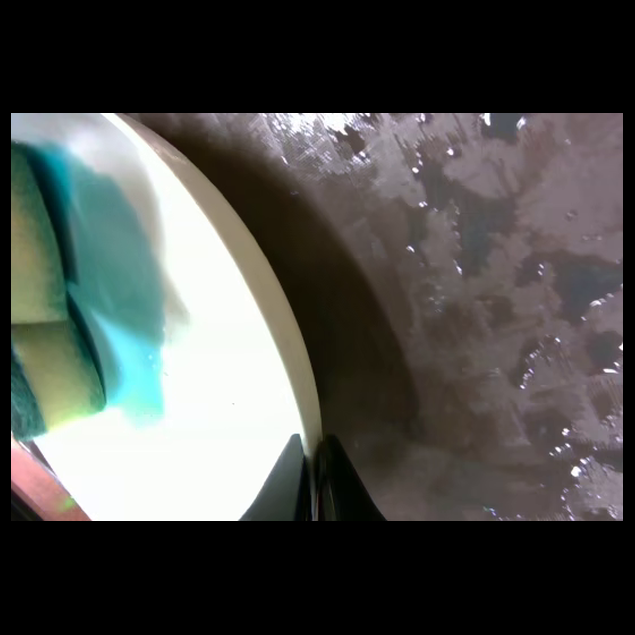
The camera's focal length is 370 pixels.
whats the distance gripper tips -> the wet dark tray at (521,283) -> about 6.3 cm
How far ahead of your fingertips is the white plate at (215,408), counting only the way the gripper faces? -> about 3.0 cm
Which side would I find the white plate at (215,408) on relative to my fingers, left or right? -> left
